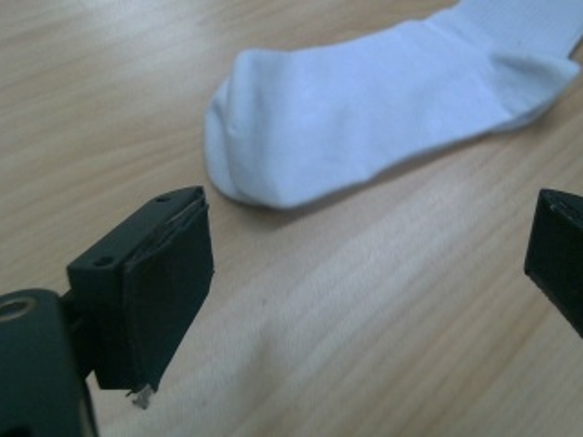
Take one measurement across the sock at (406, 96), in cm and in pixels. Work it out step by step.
Actual span: about 18.3 cm
Opposite edges: (207, 143), (567, 59)
Apparent span = sqrt((567 - 207)^2 + (143 - 59)^2) = 370 px
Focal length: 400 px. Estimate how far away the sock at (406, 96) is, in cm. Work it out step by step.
Distance from the camera = focal length * actual span / apparent span = 400 * 18.3 / 370 = 19.8 cm
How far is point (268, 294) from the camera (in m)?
0.155
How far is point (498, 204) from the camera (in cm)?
18.3
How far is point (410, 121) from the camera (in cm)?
19.2
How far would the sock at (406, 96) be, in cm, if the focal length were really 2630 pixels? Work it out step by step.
Distance from the camera = focal length * actual span / apparent span = 2630 * 18.3 / 370 = 130.1 cm
